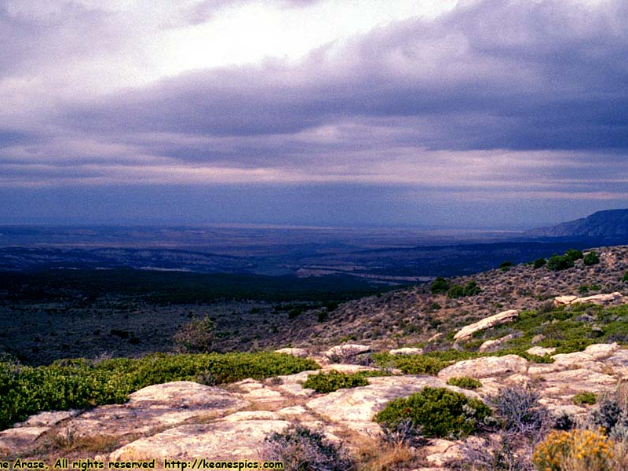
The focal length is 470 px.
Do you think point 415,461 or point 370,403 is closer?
point 415,461

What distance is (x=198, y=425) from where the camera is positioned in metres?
6.59

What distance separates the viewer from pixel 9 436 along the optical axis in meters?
6.34

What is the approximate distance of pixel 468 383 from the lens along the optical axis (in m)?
8.70

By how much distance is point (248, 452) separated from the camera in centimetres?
563

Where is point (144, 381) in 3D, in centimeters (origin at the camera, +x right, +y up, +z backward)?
(-341, -294, -947)

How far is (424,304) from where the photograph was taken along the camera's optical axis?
117 ft

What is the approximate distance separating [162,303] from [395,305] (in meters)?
41.8

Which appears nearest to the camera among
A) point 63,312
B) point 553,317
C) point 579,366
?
point 579,366

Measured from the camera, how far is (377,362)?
41.4 feet

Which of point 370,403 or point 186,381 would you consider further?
point 186,381

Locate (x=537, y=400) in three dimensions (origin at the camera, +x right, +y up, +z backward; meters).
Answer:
(3.52, -2.61, -7.35)

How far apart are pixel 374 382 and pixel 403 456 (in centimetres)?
317

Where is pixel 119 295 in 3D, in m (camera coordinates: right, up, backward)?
(-32.73, -10.17, -79.22)

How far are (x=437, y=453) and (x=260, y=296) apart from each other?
7492 centimetres

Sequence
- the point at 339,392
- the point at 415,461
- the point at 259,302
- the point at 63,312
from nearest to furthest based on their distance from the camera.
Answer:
the point at 415,461 → the point at 339,392 → the point at 63,312 → the point at 259,302

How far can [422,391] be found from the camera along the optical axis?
7440 mm

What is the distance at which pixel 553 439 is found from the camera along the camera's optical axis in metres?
4.92

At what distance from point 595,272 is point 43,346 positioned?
43.2m

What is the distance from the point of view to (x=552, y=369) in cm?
1051

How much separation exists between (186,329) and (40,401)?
25341mm

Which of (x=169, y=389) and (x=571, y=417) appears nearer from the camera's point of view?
(x=571, y=417)

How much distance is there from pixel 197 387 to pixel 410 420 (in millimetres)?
4292
